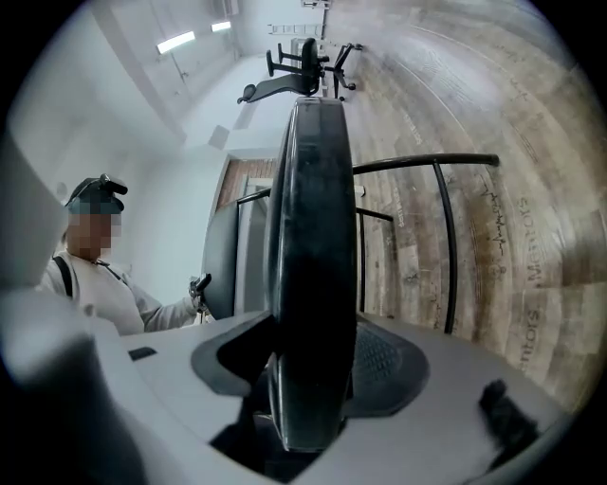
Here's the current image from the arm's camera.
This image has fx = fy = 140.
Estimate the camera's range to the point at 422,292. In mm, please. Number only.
373

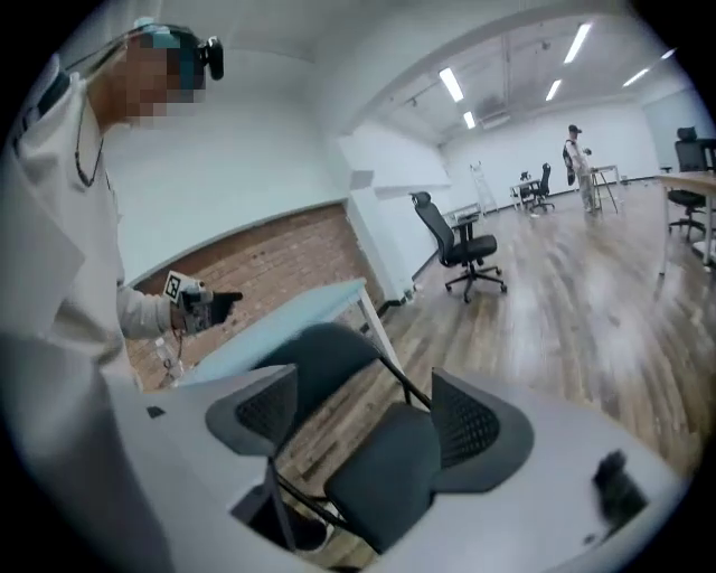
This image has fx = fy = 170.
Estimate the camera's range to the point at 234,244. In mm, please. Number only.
1128

